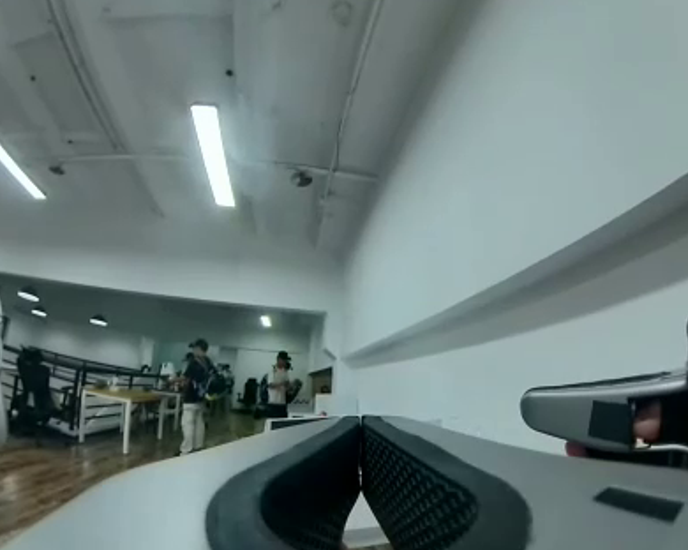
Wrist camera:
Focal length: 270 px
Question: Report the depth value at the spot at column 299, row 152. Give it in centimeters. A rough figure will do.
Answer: 255 cm

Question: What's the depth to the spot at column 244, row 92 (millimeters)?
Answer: 1823 mm

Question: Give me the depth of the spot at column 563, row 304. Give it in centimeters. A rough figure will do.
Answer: 72 cm

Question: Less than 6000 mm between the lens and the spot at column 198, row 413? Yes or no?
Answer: yes

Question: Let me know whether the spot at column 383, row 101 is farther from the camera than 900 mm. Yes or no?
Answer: yes

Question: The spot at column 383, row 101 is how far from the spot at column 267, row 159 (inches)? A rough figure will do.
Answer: 52 in

